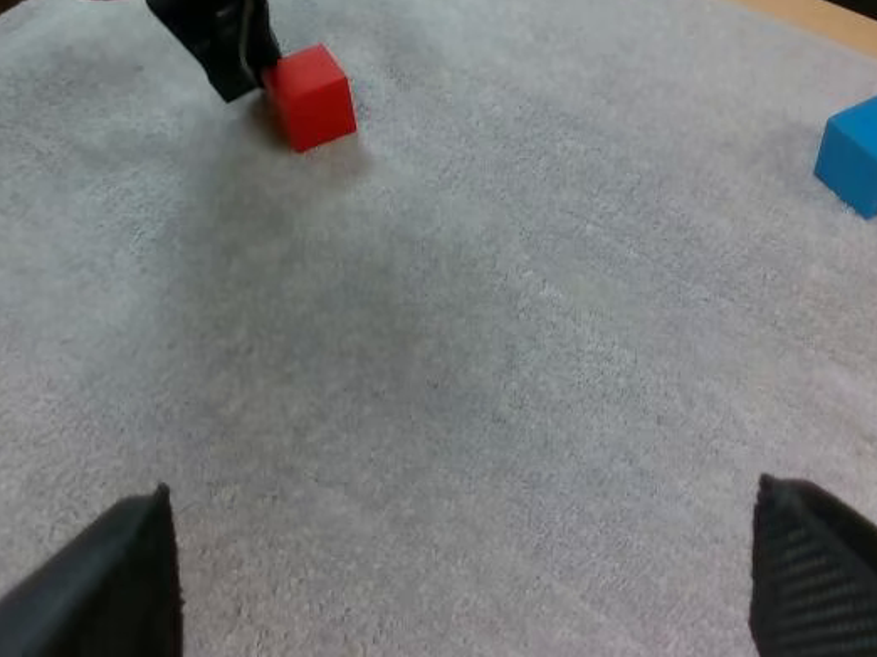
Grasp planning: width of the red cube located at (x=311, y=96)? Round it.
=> Approximately 4 cm.
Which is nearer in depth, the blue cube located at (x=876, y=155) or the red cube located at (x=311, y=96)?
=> The blue cube.
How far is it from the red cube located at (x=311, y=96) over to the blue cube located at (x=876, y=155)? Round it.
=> Approximately 29 cm.
